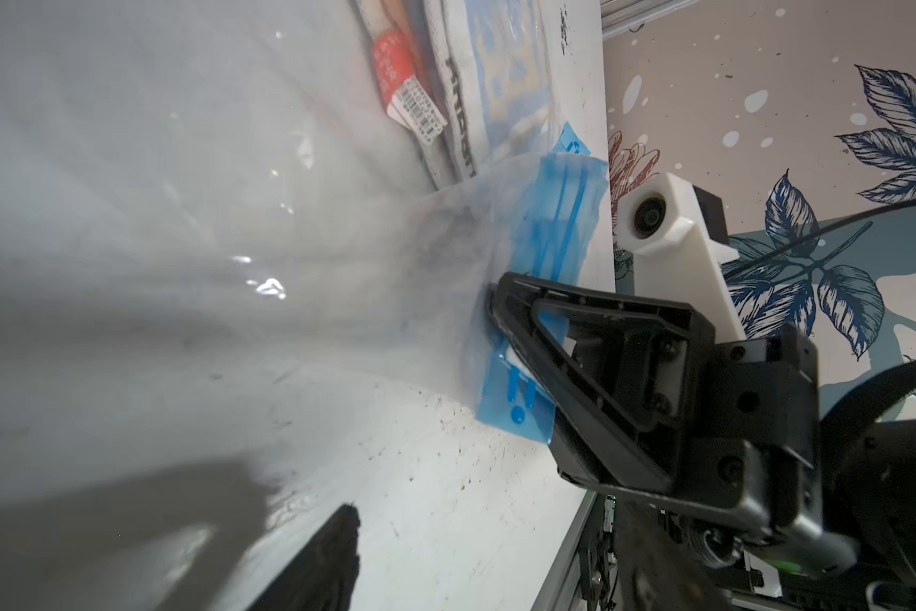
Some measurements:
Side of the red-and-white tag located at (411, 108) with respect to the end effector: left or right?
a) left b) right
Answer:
a) left
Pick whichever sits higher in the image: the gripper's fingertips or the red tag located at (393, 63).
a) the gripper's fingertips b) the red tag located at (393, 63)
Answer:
b) the red tag located at (393, 63)
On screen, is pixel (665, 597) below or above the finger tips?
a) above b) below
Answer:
b) below
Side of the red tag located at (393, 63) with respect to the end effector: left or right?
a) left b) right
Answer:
a) left
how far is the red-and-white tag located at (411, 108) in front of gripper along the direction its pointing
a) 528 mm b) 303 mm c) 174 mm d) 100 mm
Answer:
d) 100 mm
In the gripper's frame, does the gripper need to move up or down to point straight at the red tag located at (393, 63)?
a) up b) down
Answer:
a) up
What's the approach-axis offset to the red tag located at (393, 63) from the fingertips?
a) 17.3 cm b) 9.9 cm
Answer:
b) 9.9 cm
